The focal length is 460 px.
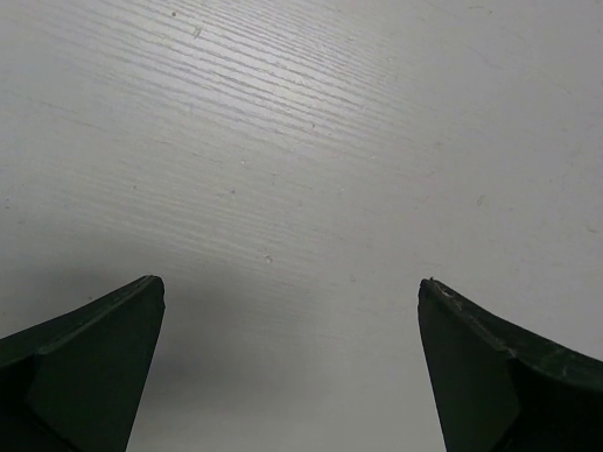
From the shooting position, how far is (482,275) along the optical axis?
1.000 ft

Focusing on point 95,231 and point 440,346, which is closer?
point 440,346

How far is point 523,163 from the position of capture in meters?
0.300

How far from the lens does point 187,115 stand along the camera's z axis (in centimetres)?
23.5

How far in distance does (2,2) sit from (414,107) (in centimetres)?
21.3

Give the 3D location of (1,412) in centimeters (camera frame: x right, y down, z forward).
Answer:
(-4.8, 3.0, 7.2)

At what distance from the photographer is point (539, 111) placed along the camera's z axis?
0.974ft

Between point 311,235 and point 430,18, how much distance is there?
0.144m

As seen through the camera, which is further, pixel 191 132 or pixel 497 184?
pixel 497 184

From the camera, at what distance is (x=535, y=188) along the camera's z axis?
306mm

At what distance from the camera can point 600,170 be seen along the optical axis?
0.320m

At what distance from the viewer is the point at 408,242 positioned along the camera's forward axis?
11.20 inches

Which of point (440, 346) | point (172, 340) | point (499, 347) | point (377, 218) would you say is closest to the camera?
point (499, 347)

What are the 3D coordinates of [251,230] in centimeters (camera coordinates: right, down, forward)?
(-2.8, 0.2, 25.4)

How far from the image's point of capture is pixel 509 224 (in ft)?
0.998

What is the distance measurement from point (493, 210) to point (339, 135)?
0.119 metres

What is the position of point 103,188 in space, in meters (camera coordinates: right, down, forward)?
(-0.099, -0.019, 0.229)

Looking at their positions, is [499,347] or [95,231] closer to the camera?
[499,347]

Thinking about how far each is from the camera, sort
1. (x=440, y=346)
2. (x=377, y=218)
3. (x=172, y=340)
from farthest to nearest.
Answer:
(x=377, y=218) > (x=172, y=340) > (x=440, y=346)

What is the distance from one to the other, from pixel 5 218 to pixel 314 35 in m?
0.181

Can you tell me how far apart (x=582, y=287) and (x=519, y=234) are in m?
0.076

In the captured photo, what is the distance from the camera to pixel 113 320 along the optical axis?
112mm

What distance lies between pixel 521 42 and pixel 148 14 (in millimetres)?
221
